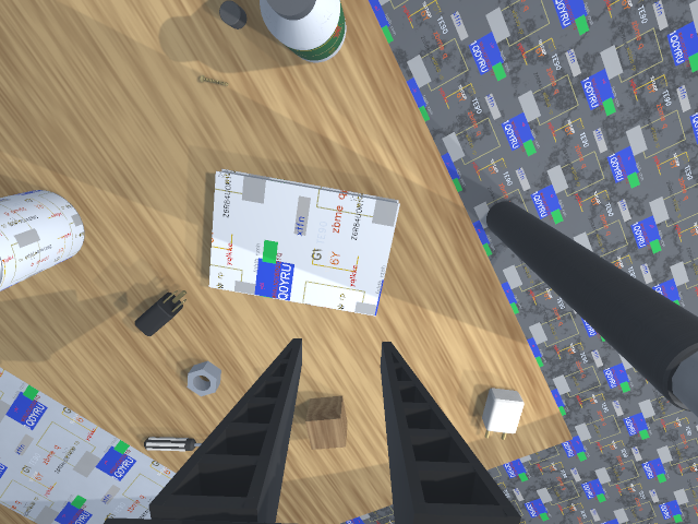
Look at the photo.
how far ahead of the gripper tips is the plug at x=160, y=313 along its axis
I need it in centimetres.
23.0 cm
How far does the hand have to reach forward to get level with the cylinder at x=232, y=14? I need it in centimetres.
23.7 cm
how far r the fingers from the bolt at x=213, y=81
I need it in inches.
12.1 in
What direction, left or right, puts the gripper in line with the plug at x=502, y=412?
right
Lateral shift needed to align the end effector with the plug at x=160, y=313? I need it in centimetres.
left by 18.8 cm
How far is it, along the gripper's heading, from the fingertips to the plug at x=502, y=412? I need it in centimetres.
22.5 cm
